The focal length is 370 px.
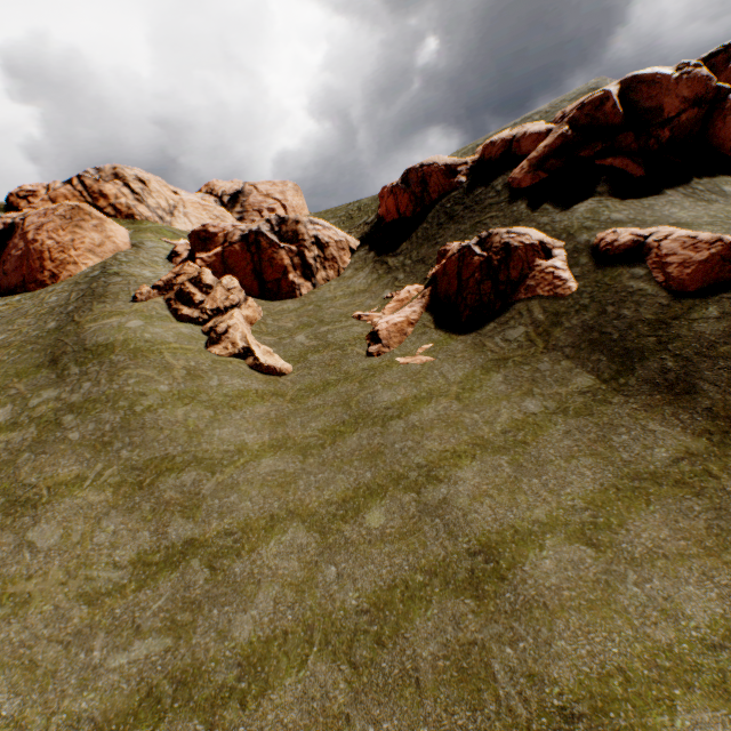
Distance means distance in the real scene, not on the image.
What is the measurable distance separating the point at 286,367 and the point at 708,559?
50.5ft

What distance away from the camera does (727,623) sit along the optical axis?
6.95 m

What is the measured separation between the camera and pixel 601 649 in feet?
22.6

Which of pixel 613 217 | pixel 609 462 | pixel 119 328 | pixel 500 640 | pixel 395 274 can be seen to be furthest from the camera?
pixel 395 274

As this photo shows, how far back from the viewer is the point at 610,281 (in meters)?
14.4

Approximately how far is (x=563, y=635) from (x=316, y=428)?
939 centimetres

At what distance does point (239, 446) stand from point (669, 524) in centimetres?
1272

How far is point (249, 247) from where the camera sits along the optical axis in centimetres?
2641

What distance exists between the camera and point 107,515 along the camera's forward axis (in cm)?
1128

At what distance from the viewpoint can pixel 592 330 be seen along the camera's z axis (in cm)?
1354

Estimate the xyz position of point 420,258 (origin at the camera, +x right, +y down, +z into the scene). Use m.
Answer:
(3.64, -7.03, 24.05)

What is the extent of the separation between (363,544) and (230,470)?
5.41m

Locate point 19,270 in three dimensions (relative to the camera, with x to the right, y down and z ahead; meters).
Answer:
(-23.49, -6.48, 24.84)

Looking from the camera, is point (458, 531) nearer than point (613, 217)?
Yes

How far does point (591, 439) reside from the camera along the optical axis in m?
10.9

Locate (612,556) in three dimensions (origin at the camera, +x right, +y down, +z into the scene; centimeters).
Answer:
(558, 432, 825)

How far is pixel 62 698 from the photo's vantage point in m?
7.90

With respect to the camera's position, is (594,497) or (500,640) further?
(594,497)

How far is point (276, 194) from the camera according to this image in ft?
189

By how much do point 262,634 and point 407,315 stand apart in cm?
1430

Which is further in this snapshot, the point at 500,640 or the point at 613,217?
the point at 613,217

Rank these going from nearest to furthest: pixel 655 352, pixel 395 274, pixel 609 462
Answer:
pixel 609 462, pixel 655 352, pixel 395 274

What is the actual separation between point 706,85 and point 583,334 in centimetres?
1577
